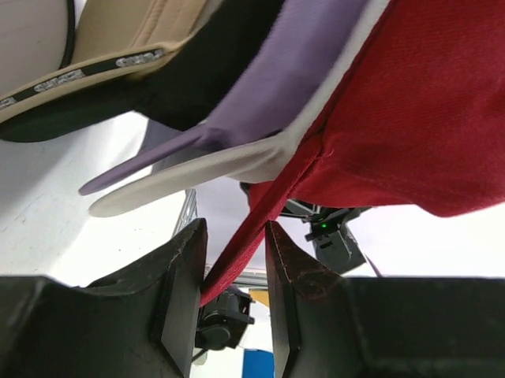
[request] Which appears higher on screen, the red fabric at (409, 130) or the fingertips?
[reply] In the photo, the red fabric at (409, 130) appears higher than the fingertips.
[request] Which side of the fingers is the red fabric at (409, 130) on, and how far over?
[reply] It comes to 2.4in right.
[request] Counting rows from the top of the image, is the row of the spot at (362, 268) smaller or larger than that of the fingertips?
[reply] The row number is larger for the spot at (362, 268).
